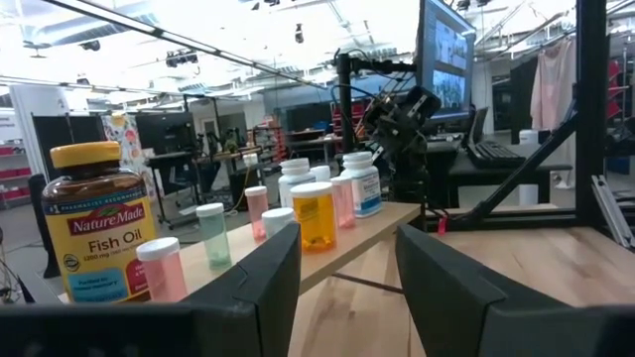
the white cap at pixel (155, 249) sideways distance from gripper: 13.3 centimetres left
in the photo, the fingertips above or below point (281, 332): above
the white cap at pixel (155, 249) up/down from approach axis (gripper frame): 7.3 centimetres down
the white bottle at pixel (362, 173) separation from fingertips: 31.9 centimetres
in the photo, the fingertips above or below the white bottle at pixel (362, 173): below
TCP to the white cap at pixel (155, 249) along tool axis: 10.9 centimetres
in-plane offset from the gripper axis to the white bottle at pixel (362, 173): 4.4 centimetres right; 7.9 centimetres down
